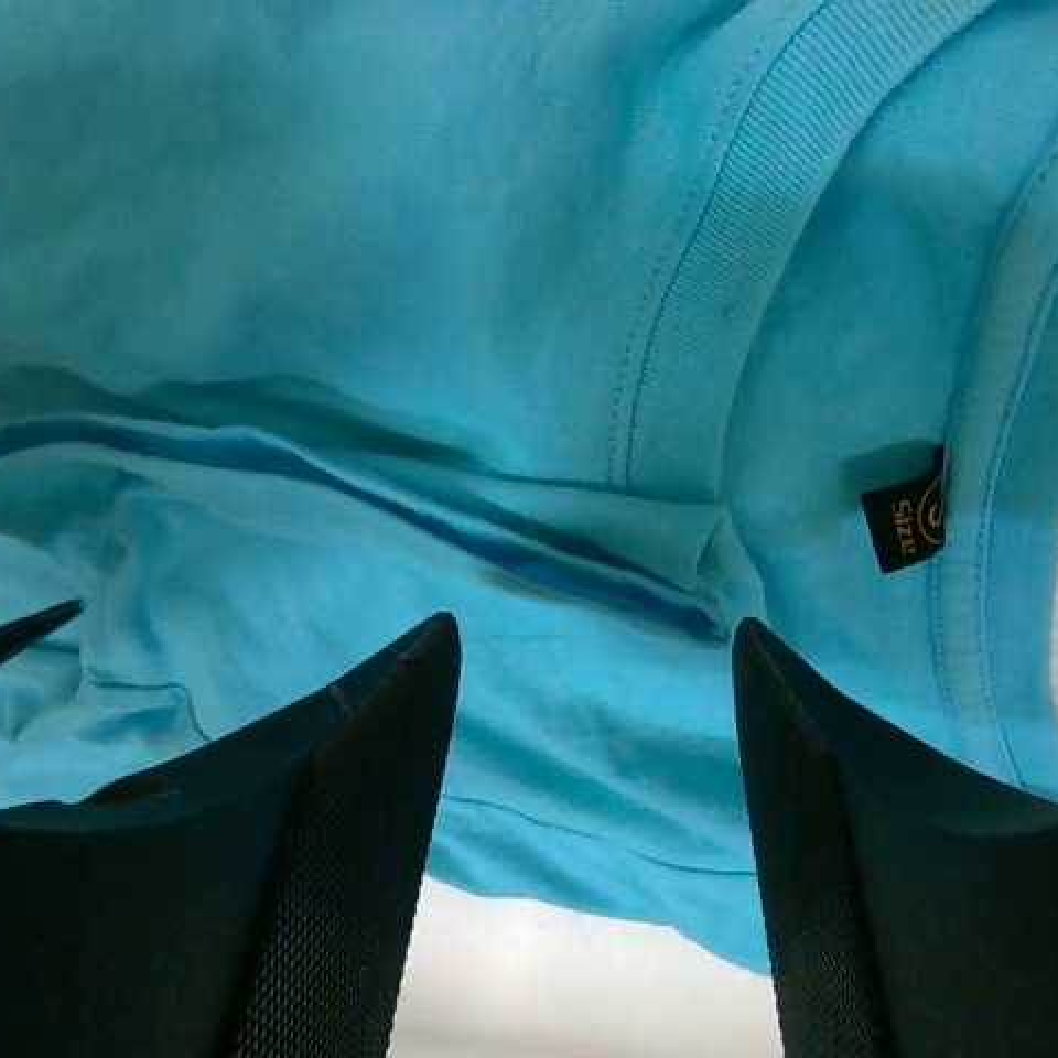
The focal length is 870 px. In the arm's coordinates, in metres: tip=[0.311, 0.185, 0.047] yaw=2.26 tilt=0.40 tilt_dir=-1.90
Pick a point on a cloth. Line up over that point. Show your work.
Cloth: at (351, 318)
Where the gripper would land: (625, 561)
Offset right in the image: about -0.049 m
Offset up in the image: about 0.046 m
Image right, in the arm's axes = (cos(yaw), sin(yaw)) = (cos(2.26), sin(2.26)) = (-0.636, 0.772)
Image up, in the arm's axes = (-sin(yaw), cos(yaw)) = (-0.772, -0.636)
Move = offset right * image right + offset up * image up = -0.049 * (-0.636, 0.772) + 0.046 * (-0.772, -0.636) = (-0.004, -0.067) m
Goal = tip + move = (0.311, 0.185) + (-0.004, -0.067) = (0.307, 0.118) m
Length of the move = sqrt((-0.004)^2 + (-0.067)^2) = 0.067 m
Lined up before moving (within 0.02 m)? 0.067 >= 0.02, so no
